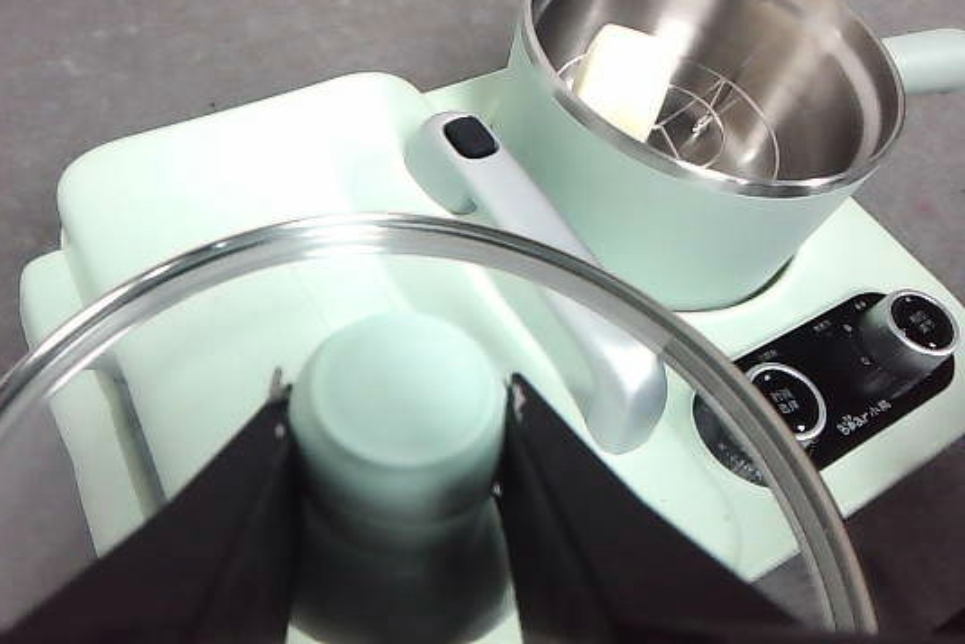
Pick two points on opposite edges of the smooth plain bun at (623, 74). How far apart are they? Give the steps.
Physical span ≈ 3.9 cm
Edges: (586, 53), (664, 98)
Apparent span = √((664 - 586)² + (98 - 53)²) = 90 px
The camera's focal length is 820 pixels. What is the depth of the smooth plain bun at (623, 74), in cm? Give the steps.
Distance from the camera = focal length × physical span / apparent span = 820 × 3.9 / 90 = 35.5 cm
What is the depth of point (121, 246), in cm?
30.6
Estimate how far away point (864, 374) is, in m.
0.346
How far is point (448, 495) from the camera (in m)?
0.096
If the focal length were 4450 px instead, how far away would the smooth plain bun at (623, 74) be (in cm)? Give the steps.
Distance from the camera = focal length × physical span / apparent span = 4450 × 3.9 / 90 = 192.8 cm
